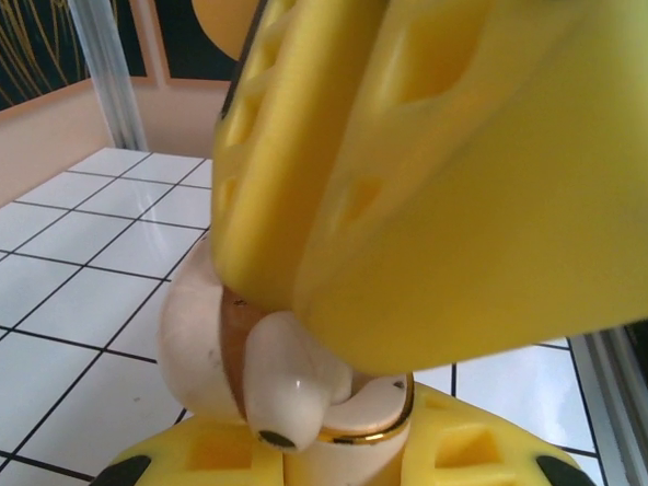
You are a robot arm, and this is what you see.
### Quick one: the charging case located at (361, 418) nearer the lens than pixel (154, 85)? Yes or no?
yes

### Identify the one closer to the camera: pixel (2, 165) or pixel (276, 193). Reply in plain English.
Measured from the camera, the closer of pixel (2, 165) and pixel (276, 193) is pixel (276, 193).

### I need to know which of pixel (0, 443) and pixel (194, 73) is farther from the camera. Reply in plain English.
In this photo, of pixel (0, 443) and pixel (194, 73), the more distant one is pixel (194, 73).

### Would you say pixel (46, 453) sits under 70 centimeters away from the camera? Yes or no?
yes

